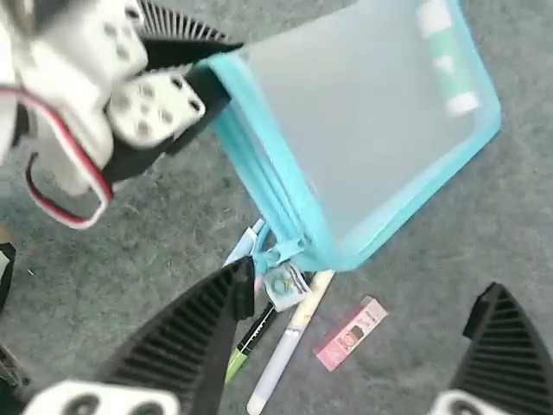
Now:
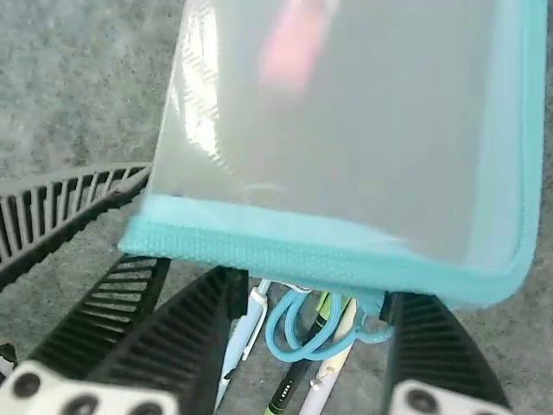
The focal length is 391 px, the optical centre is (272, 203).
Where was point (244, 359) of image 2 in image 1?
hidden
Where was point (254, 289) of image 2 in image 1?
[249, 227]
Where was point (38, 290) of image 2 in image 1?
[64, 192]
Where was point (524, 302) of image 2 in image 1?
[450, 284]
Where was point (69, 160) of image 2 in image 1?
hidden
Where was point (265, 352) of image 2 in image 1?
hidden
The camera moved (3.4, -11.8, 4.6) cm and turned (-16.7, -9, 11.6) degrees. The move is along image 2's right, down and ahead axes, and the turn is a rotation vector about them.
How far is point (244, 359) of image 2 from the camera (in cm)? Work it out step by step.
Match in image 1: hidden, so can't triangulate
Depth by eye ~ 24.9 cm
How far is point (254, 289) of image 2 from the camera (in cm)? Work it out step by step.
Match in image 1: (249, 227)
Lens distortion: small
With the camera's turn undone = (249, 227) rotated by (16.7, 9, -11.6) degrees = (304, 110)
Disparity in y = 110 - 289 = -179 px
Pixels from centre = 110 - 203 = -93 px
Depth = (focal length * move down - pixels from centre * move ahead) / disparity = (391 * (-11.8) - (-93) * 4.6) / (-179) = (-4613.8 - (-427.8)) / (-179) = -4186 / (-179) = 23.4 cm
